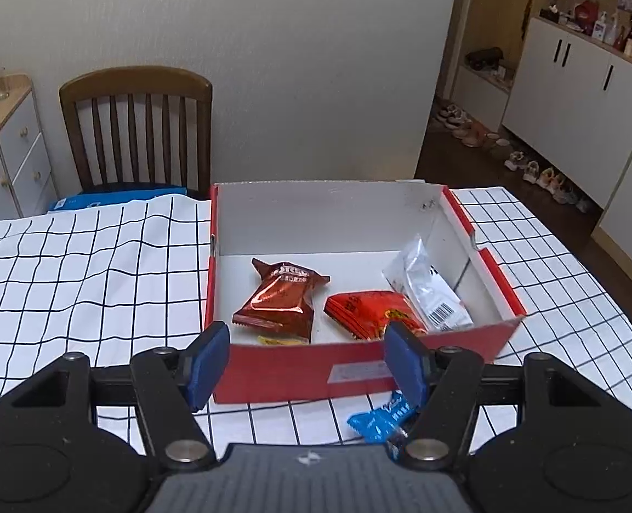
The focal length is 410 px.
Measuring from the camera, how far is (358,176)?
1420 mm

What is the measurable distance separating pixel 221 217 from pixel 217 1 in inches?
30.12

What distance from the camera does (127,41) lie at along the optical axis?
2.884 feet

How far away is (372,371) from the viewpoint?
1.100 feet

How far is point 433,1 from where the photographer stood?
3.394 feet

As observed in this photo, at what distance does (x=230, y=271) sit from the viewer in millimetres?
472

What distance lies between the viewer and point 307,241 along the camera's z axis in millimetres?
492

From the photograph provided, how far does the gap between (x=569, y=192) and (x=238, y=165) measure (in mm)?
1930

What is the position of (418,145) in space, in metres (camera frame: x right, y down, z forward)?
(0.369, -0.394, 1.401)

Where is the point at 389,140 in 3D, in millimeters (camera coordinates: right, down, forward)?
(253, -395, 1352)

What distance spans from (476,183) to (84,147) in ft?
6.38

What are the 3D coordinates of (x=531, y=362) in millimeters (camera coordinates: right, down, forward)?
(53, 27, 88)

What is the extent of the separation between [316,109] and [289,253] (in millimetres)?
824

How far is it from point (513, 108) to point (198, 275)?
248.9 centimetres

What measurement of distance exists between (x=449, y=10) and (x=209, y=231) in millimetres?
1070

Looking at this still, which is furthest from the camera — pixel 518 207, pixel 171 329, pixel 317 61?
pixel 317 61

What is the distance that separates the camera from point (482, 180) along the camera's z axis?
7.190 ft

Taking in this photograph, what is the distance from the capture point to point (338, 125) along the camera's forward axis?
4.126ft

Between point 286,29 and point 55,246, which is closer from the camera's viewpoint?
point 55,246

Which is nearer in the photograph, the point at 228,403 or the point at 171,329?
the point at 228,403

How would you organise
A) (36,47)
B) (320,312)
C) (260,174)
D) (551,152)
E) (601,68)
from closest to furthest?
1. (320,312)
2. (36,47)
3. (260,174)
4. (601,68)
5. (551,152)

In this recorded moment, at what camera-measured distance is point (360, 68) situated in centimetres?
113.7

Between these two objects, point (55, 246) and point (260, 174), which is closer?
point (55, 246)
